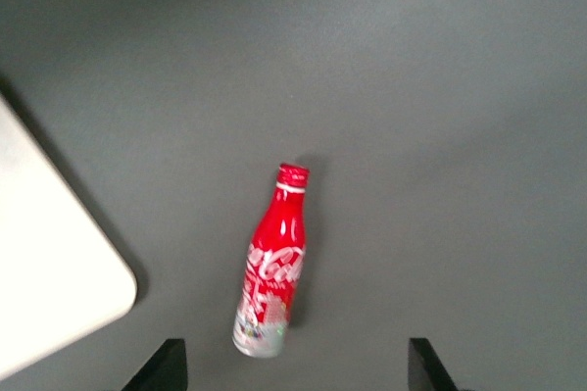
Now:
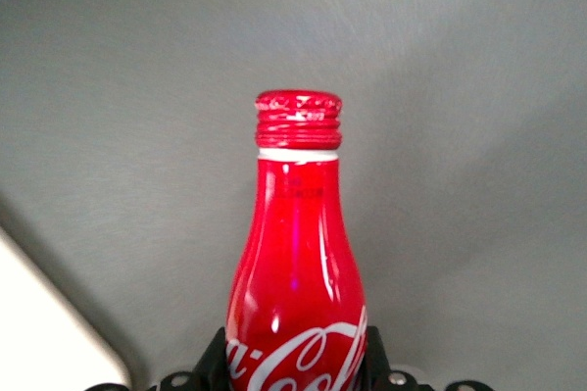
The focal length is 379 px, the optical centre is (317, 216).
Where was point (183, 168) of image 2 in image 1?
[184, 164]
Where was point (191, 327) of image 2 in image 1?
[178, 258]
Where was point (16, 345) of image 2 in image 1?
[69, 258]
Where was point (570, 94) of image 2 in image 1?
[405, 149]
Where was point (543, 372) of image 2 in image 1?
[382, 303]
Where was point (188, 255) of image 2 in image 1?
[181, 214]
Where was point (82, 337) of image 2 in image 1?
[111, 257]
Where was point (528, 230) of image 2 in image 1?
[378, 221]
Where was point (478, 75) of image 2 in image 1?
[356, 133]
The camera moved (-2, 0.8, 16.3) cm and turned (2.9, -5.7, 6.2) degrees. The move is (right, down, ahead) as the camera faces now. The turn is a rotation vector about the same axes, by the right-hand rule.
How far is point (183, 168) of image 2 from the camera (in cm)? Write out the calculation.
In image 1: (184, 164)
Lens distortion: small
With the camera's turn undone = (184, 164) rotated by (-2.9, 5.7, -6.2) degrees = (222, 197)
Parallax in x = 222 − 183 = 39 px
Pixels from centre = 222 − 317 = -95 px
Depth = (focal length × move right − pixels from centre × move ahead) ÷ parallax = (379 × (-2) − (-95) × 16.3) ÷ 39 = (-758 − (-1548.5)) ÷ 39 = 790.5 ÷ 39 = 20.3 cm
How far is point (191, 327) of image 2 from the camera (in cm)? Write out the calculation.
In image 1: (178, 258)
Lens distortion: small
With the camera's turn undone = (178, 258) rotated by (-2.9, 5.7, -6.2) degrees = (225, 288)
Parallax in y = 288 − 327 = -39 px
Pixels from centre = 288 − 216 = 72 px
Depth = (focal length × move down − pixels from centre × move ahead) ÷ parallax = (379 × 0.8 − 72 × 16.3) ÷ (-39) = (303.2 − 1173.6) ÷ (-39) = -870.4 ÷ (-39) = 22.3 cm
